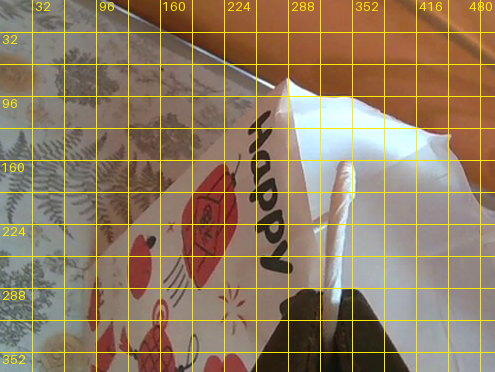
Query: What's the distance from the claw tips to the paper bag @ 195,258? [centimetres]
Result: Approx. 13.1 centimetres.
